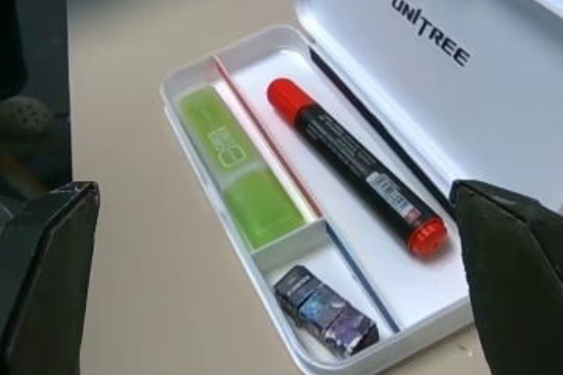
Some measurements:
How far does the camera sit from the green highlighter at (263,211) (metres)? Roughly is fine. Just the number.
0.28
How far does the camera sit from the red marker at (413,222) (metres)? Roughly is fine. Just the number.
0.25
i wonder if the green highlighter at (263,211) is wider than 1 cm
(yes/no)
Yes.
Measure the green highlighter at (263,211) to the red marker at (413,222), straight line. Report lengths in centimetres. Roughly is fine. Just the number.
7
